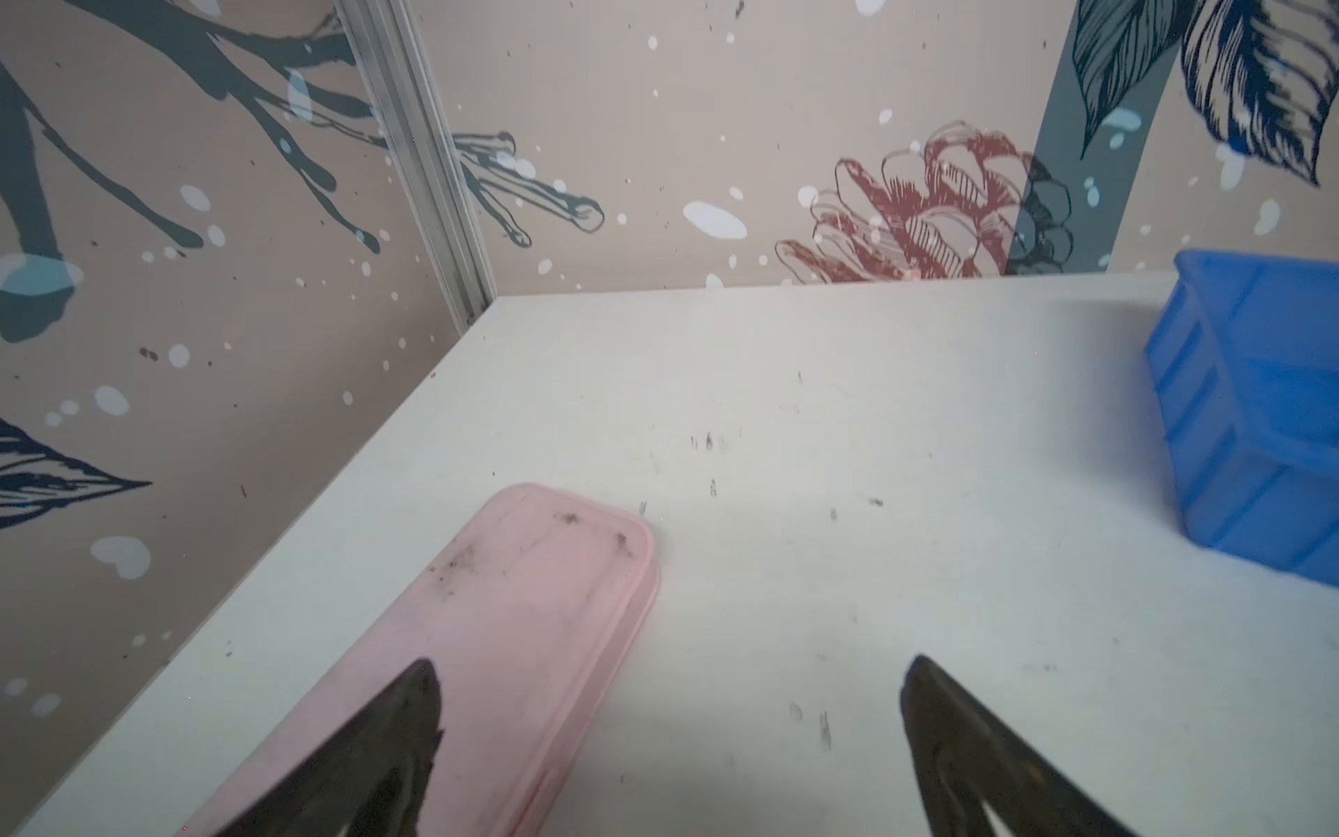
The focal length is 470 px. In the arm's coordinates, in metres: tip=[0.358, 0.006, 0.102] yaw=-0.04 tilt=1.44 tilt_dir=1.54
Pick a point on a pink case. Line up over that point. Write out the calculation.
Pink case: pixel (521, 616)
Going straight down, the gripper lands: below the image
Error right in the image: about -0.059 m
Error up in the image: about 0.055 m
Image right, in the arm's axes = (cos(yaw), sin(yaw)) = (cos(-0.04), sin(-0.04)) = (0.999, -0.040)
Image up, in the arm's axes = (-sin(yaw), cos(yaw)) = (0.040, 0.999)
Move = error right * image right + error up * image up = -0.059 * (0.999, -0.040) + 0.055 * (0.040, 0.999) = (-0.057, 0.057) m
Goal = tip + move = (0.358, 0.006) + (-0.057, 0.057) = (0.301, 0.063) m
Length of the move = sqrt((-0.057)^2 + 0.057^2) = 0.081 m
Already lined up (within 0.02 m)? 0.081 >= 0.02, so no
